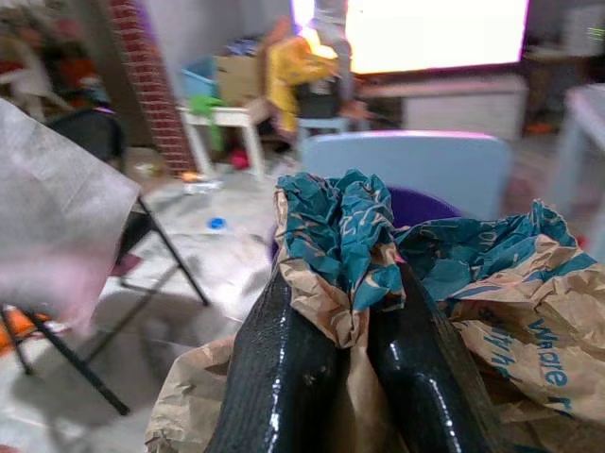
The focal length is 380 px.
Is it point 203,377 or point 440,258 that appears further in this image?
point 440,258

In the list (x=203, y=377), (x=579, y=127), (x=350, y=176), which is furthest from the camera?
(x=579, y=127)

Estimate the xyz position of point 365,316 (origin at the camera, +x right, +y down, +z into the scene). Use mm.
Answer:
(10, 15, 61)

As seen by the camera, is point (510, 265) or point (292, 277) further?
point (510, 265)

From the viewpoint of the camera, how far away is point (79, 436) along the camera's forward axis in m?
0.983

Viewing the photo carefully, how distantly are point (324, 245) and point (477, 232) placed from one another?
0.058 metres

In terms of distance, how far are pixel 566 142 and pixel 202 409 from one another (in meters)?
1.481

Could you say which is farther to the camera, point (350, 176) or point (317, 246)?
point (350, 176)

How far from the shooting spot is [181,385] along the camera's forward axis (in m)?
0.084

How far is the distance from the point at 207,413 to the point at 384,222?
54 mm

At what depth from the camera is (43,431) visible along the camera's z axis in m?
1.010

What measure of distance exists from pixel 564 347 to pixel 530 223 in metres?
0.045

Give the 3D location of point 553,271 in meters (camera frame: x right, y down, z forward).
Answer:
(0.055, 0.011, 0.082)

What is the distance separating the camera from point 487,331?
80 millimetres

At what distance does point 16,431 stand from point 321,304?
135.1 centimetres

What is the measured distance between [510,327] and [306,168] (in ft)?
2.388

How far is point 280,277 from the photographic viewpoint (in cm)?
6.8

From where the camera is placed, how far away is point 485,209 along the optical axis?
0.682 meters

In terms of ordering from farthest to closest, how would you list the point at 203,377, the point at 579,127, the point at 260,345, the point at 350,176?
the point at 579,127 > the point at 350,176 > the point at 203,377 > the point at 260,345

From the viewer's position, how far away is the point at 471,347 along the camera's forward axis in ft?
0.253

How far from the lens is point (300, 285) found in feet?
0.206

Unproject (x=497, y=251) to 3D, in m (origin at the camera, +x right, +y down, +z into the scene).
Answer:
(0.053, 0.008, 0.102)

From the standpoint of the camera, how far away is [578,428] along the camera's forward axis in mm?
73
